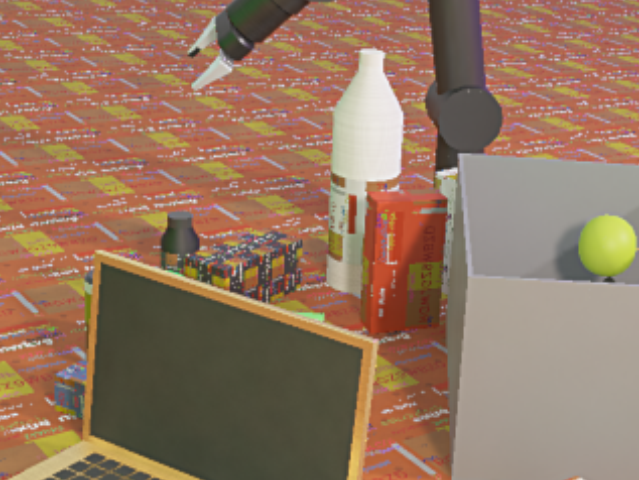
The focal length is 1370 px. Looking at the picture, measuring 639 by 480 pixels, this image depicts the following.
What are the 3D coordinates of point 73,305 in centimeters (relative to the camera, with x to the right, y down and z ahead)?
(-29.4, 8.0, 173.4)

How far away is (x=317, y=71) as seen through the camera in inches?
114.87

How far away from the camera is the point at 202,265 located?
169.6 centimetres

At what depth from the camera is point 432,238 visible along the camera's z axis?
165.7 cm

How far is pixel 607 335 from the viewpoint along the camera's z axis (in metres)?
1.287

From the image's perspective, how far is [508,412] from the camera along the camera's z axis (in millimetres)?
1322

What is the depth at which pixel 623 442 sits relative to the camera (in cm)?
132.6

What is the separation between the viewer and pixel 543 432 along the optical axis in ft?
4.356

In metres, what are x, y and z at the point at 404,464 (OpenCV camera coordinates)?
(0.085, 0.227, 1.384)

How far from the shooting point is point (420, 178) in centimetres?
226.4

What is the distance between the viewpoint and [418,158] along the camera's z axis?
7.775ft
